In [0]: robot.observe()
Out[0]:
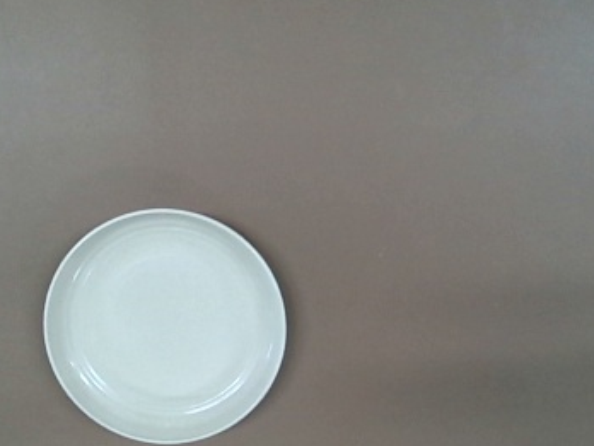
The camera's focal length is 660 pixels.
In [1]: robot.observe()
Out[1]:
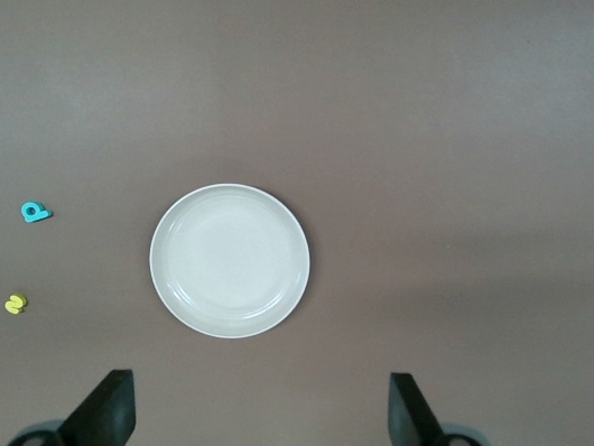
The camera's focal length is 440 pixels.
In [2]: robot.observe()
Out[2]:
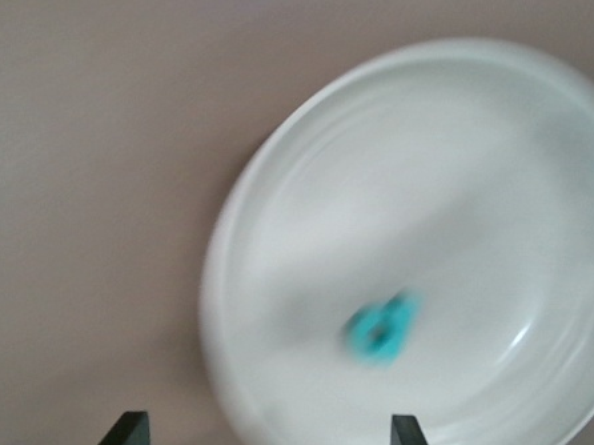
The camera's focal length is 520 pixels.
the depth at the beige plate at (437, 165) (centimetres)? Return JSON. {"estimate_cm": 22.3}
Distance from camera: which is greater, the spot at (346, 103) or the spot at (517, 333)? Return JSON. {"estimate": "spot at (517, 333)"}
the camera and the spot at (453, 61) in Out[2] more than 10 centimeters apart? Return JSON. {"estimate": true}
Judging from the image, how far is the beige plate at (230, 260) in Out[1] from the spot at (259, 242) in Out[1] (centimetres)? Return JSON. {"estimate_cm": 4.5}
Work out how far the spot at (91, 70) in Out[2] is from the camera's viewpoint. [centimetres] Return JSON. {"estimate_cm": 20.2}
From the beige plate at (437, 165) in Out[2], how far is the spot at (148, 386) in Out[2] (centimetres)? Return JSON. {"estimate_cm": 15.9}
